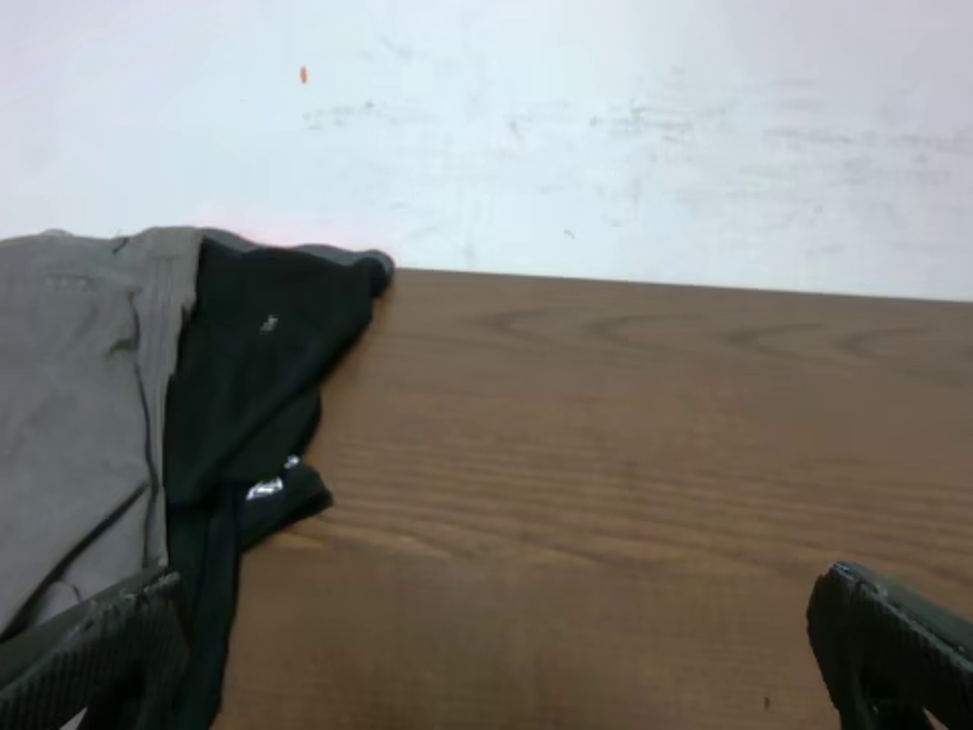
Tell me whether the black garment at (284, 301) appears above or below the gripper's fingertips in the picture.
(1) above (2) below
1

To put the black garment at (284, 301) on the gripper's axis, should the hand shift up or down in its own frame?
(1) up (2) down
2

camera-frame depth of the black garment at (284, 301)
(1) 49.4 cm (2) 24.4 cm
1

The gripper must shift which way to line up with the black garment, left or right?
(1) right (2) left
2

